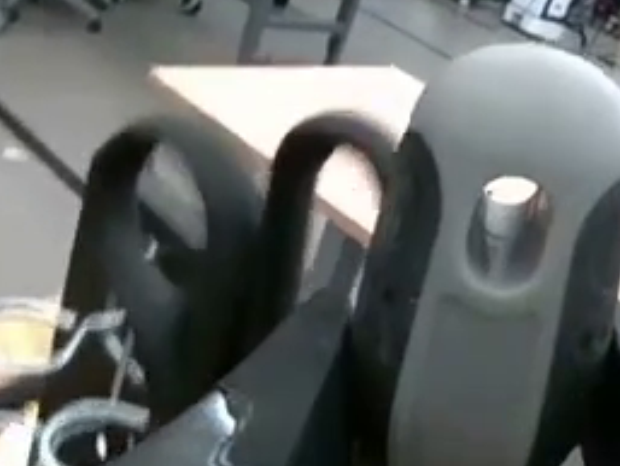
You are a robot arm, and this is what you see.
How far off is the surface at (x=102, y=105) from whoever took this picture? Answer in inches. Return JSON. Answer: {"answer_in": 120.9}
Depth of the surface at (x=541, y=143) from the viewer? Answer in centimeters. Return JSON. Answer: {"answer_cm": 7.6}
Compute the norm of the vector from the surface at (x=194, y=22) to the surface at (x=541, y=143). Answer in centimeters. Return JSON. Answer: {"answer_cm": 431.8}
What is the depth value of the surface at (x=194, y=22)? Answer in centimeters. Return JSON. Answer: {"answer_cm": 419.8}
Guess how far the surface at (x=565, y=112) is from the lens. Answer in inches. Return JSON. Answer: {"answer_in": 3.0}
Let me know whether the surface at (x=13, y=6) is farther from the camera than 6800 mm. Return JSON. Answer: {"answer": false}
